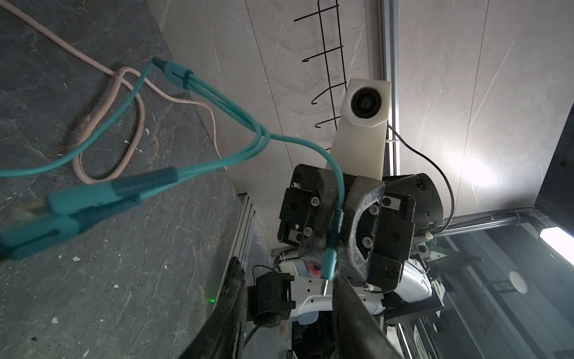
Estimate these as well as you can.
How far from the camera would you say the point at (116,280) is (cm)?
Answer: Estimated at 26.2 centimeters.
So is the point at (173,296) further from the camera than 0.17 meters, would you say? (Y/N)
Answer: Y
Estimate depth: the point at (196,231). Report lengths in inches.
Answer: Roughly 16.7 inches from the viewpoint.
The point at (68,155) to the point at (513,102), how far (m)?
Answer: Best guess: 0.908 meters.
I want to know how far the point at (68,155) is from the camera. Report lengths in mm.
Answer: Depth: 230 millimeters.
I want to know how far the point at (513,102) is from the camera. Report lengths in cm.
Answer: It's 54.6 centimeters away.
